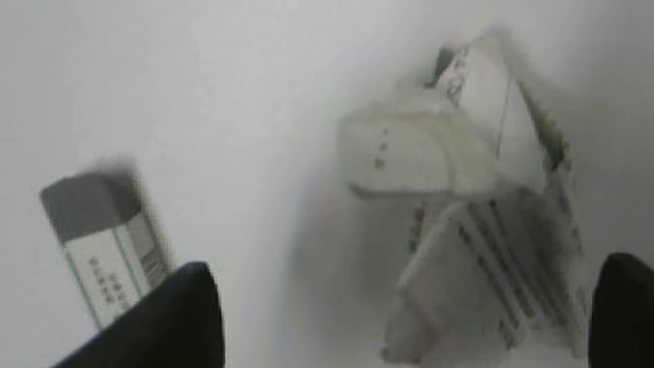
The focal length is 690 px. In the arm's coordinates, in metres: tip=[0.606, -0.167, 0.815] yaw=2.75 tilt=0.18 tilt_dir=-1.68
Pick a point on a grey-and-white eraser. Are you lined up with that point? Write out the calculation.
Grey-and-white eraser: at (95, 215)
Going straight down, the gripper lands at: (410, 286)
Offset right in the image ≈ -0.068 m
Offset up in the image ≈ 0.009 m
Image right, in the arm's axes = (cos(yaw), sin(yaw)) = (cos(2.75), sin(2.75)) = (-0.924, 0.382)
Image up, in the arm's axes = (-sin(yaw), cos(yaw)) = (-0.382, -0.924)
Move = offset right * image right + offset up * image up = -0.068 * (-0.924, 0.382) + 0.009 * (-0.382, -0.924) = (0.059, -0.034) m
Target = tip + move = (0.606, -0.167) + (0.059, -0.034) = (0.665, -0.201) m
Length of the move = sqrt(0.059^2 + (-0.034)^2) = 0.068 m
Lined up (within 0.02 m)? 0.068 >= 0.02, so no
